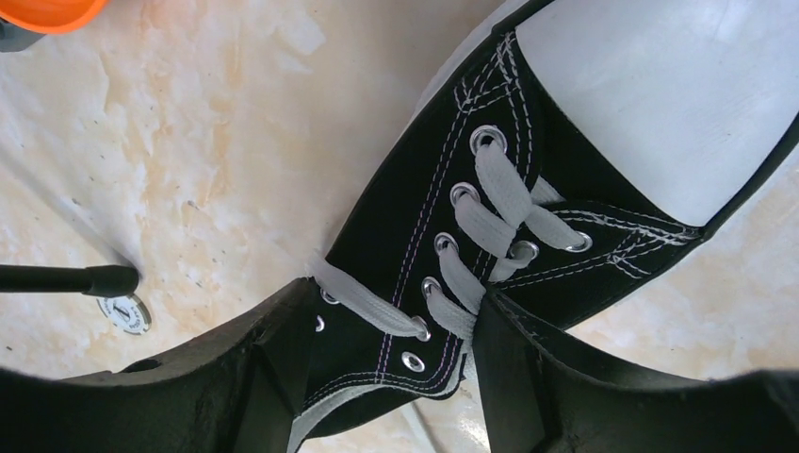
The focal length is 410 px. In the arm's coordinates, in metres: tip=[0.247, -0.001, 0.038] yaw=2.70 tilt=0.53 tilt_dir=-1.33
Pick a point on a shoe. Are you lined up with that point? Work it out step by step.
Shoe: at (580, 155)
Where the gripper would land: (388, 285)
Error right in the image ~ 0.054 m
Error up in the image ~ 0.059 m
Image right, in the arm's axes = (cos(yaw), sin(yaw)) = (cos(2.70), sin(2.70)) = (-0.904, 0.427)
Image up, in the arm's axes = (-sin(yaw), cos(yaw)) = (-0.427, -0.904)
Move = error right * image right + error up * image up = 0.054 * (-0.904, 0.427) + 0.059 * (-0.427, -0.904) = (-0.074, -0.030) m
New position = tip + move = (0.247, -0.001) + (-0.074, -0.030) = (0.173, -0.031) m
Distance to move = sqrt((-0.074)**2 + (-0.030)**2) = 0.080 m
Lined up (within 0.02 m)? 0.080 >= 0.02, so no
